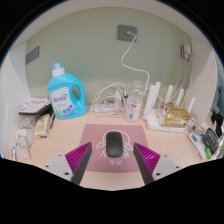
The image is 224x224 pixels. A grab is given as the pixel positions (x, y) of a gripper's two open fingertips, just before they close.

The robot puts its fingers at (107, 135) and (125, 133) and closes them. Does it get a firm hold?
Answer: No

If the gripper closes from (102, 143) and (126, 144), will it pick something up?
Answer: Yes

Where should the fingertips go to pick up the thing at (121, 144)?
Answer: [[103, 144], [125, 144]]

